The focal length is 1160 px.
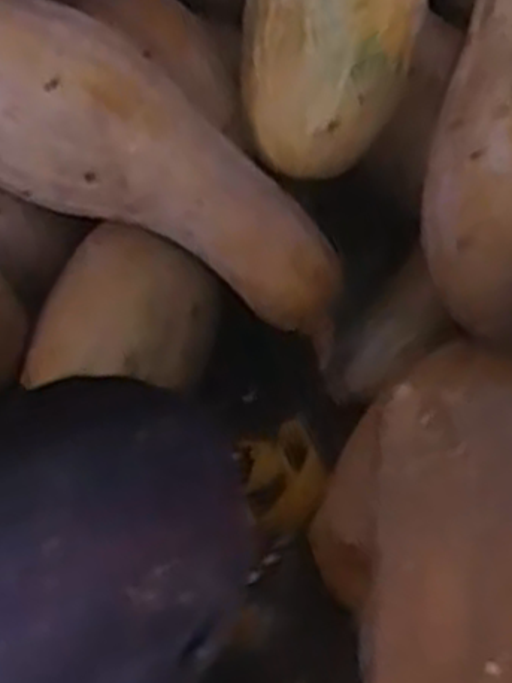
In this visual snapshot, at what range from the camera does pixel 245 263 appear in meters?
0.808

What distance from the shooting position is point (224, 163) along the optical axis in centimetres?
81.1

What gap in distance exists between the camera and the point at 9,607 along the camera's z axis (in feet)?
1.207

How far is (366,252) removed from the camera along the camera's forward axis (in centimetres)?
99.5

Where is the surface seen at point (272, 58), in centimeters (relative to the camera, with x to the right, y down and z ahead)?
(1.1, -19.7, 81.3)

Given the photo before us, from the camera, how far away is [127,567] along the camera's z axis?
376 millimetres

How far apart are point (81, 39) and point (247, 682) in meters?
0.471

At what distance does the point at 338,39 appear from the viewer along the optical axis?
0.808 metres

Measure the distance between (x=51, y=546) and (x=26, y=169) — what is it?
48.7 centimetres

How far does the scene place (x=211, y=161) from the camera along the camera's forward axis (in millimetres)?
811

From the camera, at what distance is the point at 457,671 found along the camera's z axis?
471mm

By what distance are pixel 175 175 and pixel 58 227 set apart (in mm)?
125

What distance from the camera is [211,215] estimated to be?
800 millimetres

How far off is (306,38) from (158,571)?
506 mm

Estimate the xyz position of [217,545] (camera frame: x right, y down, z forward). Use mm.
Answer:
(-13, 69, 391)

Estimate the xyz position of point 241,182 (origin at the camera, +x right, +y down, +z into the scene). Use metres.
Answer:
(-0.011, -0.109, 0.803)
